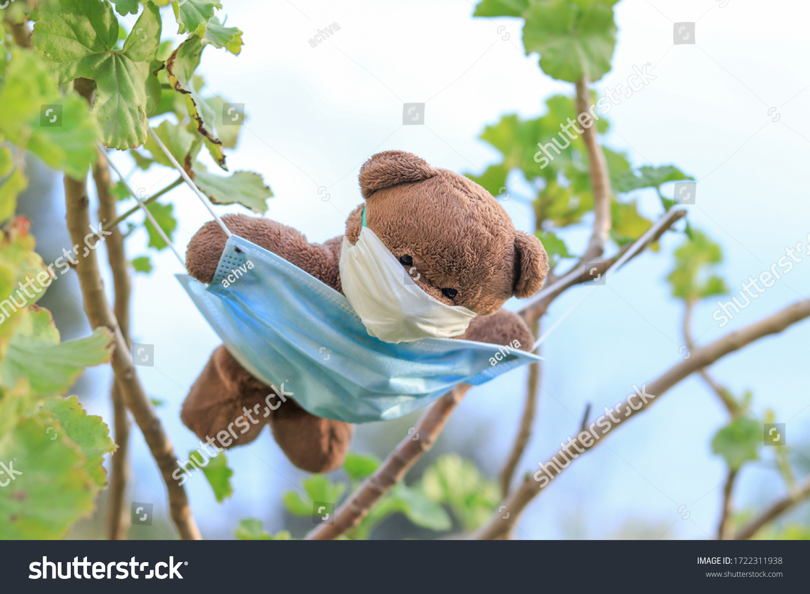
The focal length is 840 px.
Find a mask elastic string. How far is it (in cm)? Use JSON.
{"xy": [144, 208], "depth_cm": 37.6}
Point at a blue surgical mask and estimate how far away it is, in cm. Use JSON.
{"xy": [330, 342], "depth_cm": 38.3}
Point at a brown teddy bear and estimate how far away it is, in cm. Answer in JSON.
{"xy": [420, 241], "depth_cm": 35.5}
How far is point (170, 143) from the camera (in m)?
0.418
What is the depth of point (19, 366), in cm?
26.0
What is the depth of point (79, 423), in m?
0.314
